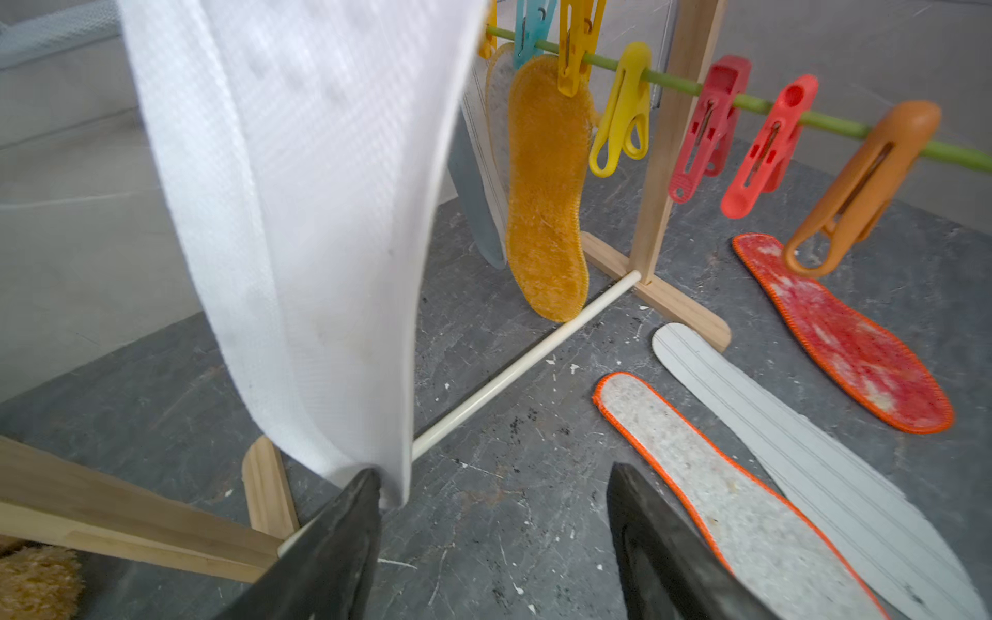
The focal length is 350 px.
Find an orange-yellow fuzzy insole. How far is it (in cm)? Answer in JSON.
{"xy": [553, 119], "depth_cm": 21.6}
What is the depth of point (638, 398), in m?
0.320
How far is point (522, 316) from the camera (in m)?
0.409
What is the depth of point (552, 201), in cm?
25.5
